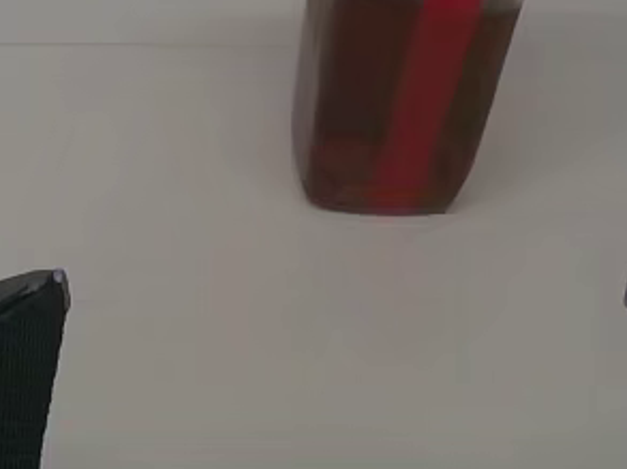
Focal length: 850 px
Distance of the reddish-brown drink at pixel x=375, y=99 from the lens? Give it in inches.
The reddish-brown drink at pixel x=375, y=99 sits about 7.6 in away.
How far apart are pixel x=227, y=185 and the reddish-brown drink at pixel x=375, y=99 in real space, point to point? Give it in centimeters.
About 5.0 cm, straight-line.
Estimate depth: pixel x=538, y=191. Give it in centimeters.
It's about 23.4 cm away.
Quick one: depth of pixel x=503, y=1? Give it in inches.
The depth is 7.0 in.
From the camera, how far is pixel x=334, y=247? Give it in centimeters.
The camera is 21.2 cm from pixel x=334, y=247.
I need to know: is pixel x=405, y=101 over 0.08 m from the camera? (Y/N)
Y.
